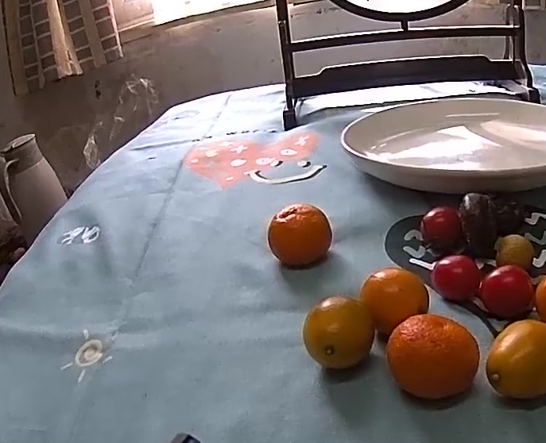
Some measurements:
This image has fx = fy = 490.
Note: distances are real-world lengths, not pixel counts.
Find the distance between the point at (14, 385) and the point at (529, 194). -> The vector from the point at (14, 385) to the point at (529, 194) has a length of 0.428 meters.
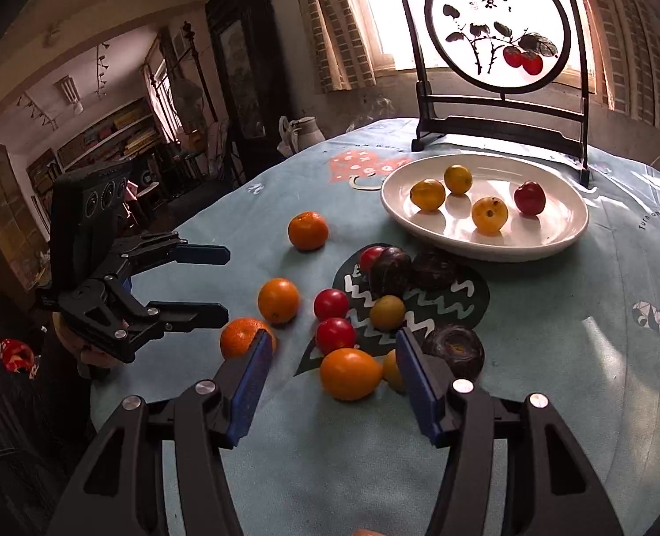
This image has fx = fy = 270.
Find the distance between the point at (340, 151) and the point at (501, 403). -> The vector from the point at (340, 151) to the point at (501, 403) has a length of 0.543 meters.
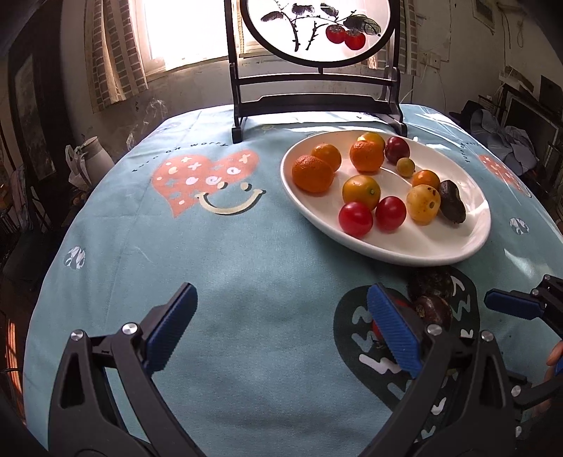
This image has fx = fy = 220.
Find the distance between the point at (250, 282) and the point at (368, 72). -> The vector from the point at (250, 282) to the point at (368, 72) has a length of 1.136 meters.
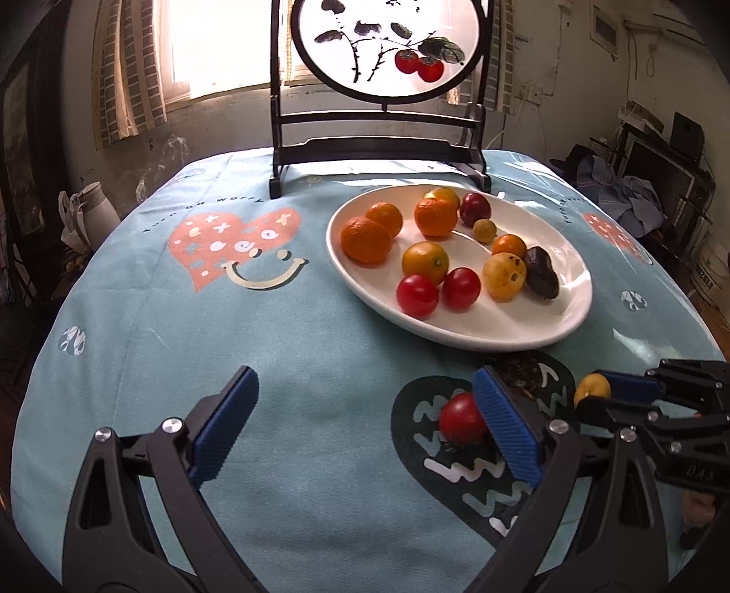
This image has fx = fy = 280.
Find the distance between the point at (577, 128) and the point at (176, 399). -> The vector from the point at (577, 128) to the point at (176, 399) has a length of 1.703 meters.
